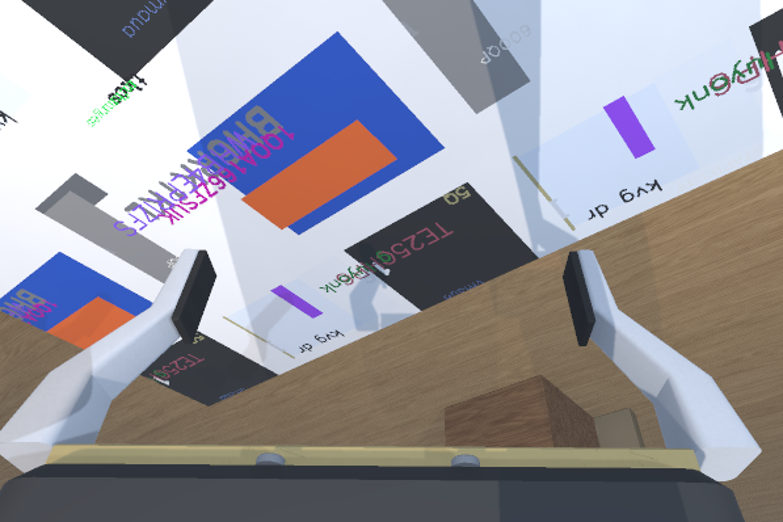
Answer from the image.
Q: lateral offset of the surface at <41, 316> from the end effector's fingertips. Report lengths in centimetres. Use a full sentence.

The lateral offset of the surface at <41, 316> from the gripper fingertips is 23.6 centimeters left.

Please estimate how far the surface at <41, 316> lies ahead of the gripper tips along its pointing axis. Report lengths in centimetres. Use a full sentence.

The approach depth from the fingertips to the surface at <41, 316> is about 10.8 centimeters.

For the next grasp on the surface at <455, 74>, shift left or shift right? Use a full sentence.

Aligning the TCP with the surface at <455, 74> requires a shift to the right.

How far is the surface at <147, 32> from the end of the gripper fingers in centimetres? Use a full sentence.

The surface at <147, 32> lies roughly 14.7 centimeters from the fingertips.

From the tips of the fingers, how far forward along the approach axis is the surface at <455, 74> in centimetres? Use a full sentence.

The axial distance from the jaws to the surface at <455, 74> is 10.7 centimeters.

